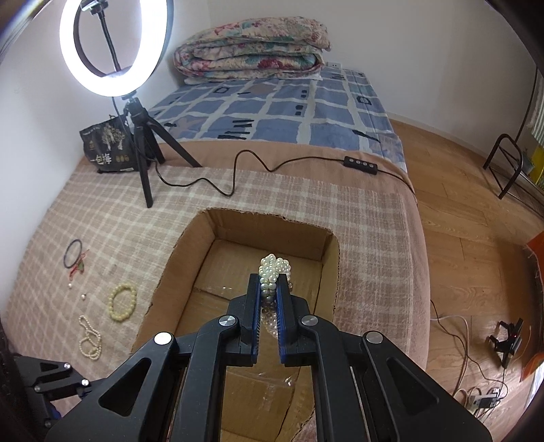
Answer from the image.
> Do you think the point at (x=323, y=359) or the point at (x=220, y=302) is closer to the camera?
the point at (x=323, y=359)
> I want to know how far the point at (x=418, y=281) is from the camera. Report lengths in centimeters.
24.1 centimeters
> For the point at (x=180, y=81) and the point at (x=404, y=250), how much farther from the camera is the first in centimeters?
64.1 centimeters
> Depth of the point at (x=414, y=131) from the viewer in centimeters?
106.9 centimeters
